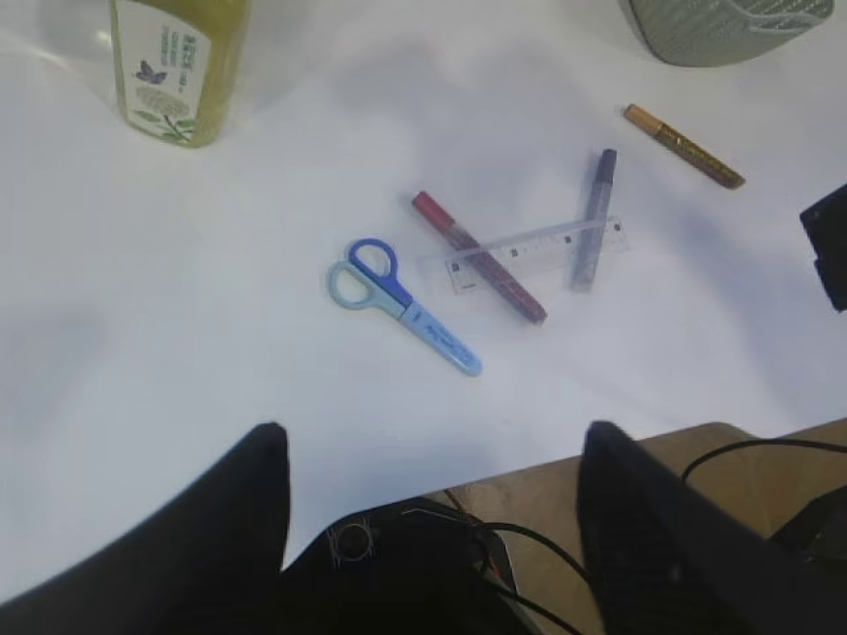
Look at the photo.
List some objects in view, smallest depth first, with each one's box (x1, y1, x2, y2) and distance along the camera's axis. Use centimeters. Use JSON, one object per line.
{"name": "yellow liquid bottle", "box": [110, 0, 251, 147], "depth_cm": 32.7}
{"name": "blue scissors", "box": [328, 238, 482, 377], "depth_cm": 43.4}
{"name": "red marker", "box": [412, 192, 547, 324], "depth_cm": 46.5}
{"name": "clear plastic ruler", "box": [445, 217, 629, 295], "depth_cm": 49.6}
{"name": "grey marker", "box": [570, 149, 617, 292], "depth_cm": 50.2}
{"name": "gold marker", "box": [623, 105, 745, 189], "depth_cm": 56.4}
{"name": "grey-green basket", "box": [631, 0, 834, 66], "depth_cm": 56.7}

